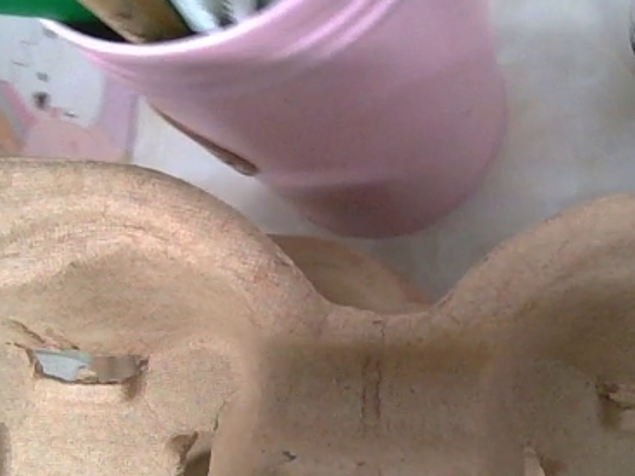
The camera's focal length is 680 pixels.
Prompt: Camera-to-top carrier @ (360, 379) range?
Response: ~8.6 cm

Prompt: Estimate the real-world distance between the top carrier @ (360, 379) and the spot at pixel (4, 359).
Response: ~7.3 cm

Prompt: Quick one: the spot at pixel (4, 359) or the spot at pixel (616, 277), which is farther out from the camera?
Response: the spot at pixel (4, 359)

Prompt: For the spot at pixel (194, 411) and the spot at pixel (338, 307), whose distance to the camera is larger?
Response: the spot at pixel (194, 411)

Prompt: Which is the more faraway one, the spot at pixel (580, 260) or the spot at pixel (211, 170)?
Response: the spot at pixel (211, 170)

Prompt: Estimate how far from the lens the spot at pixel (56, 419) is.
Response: ~12.5 cm

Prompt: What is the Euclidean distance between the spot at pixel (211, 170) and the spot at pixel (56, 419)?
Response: ~19.9 cm

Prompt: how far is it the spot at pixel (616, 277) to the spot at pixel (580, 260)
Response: ~0.7 cm

